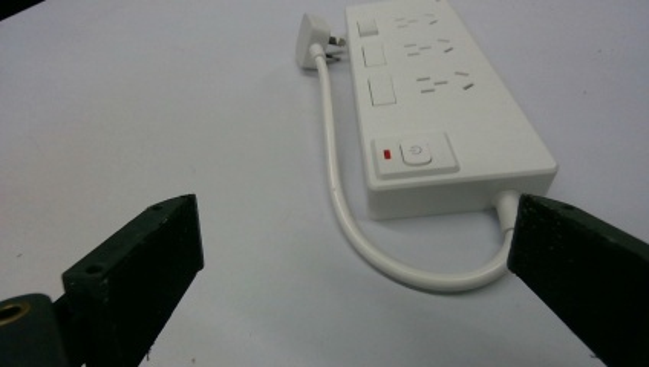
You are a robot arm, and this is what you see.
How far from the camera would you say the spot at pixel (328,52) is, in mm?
Approximately 277 millimetres
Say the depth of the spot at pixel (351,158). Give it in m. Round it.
Approximately 0.20 metres
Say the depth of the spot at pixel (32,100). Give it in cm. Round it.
Approximately 32 centimetres
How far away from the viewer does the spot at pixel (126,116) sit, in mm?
Approximately 272 millimetres
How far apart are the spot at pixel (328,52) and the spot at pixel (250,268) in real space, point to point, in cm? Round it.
Approximately 19 centimetres
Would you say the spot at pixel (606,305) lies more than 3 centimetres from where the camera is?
Yes
